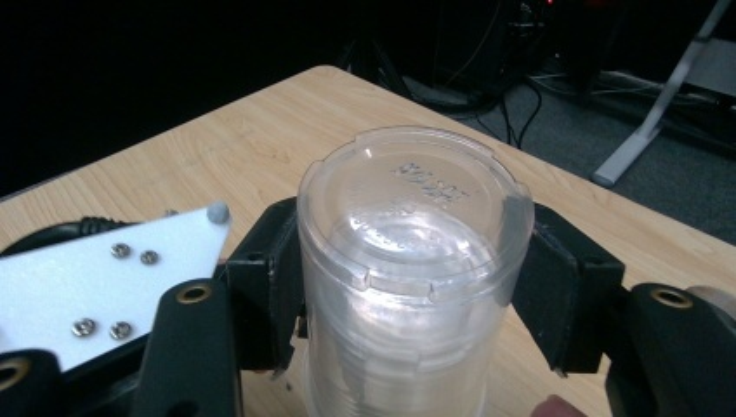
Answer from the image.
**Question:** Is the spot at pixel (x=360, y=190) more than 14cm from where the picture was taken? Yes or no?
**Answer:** no

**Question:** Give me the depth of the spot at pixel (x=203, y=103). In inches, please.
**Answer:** 47.4in from the camera.

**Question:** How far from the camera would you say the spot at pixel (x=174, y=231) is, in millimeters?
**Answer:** Somewhere near 108mm.

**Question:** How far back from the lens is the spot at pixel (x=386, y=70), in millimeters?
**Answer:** Around 1446mm.

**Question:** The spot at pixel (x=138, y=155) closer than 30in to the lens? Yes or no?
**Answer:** yes

